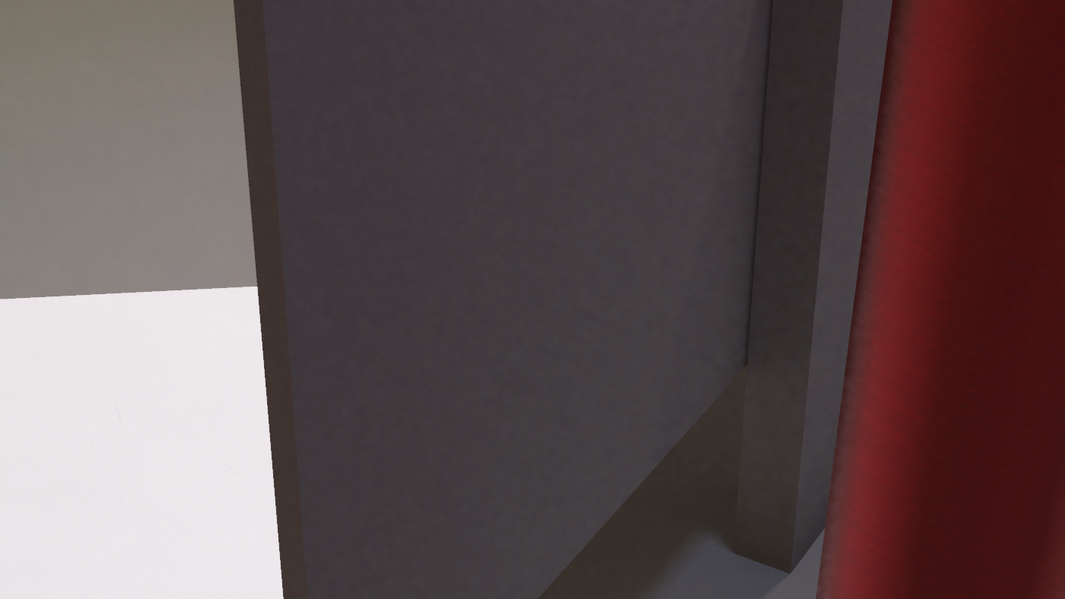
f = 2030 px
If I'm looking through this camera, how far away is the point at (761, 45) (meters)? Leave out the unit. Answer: 0.694
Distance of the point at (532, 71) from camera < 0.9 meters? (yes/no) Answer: Yes
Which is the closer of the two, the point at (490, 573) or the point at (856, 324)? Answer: point at (856, 324)
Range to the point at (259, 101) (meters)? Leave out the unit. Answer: 0.450
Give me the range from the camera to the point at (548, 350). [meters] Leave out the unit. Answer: 0.612
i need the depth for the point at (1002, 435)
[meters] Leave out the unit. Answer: 0.298
